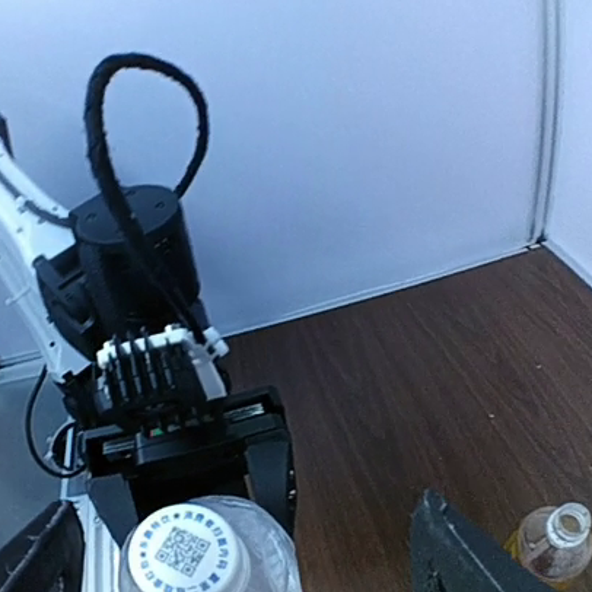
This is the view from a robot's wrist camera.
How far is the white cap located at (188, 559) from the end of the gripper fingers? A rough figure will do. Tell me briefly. roughly 33 mm
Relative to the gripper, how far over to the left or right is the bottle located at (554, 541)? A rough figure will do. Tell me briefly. Should be 212 mm right.
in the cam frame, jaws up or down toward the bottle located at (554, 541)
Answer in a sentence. The gripper should go down.
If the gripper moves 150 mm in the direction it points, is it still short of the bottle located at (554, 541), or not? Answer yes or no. No
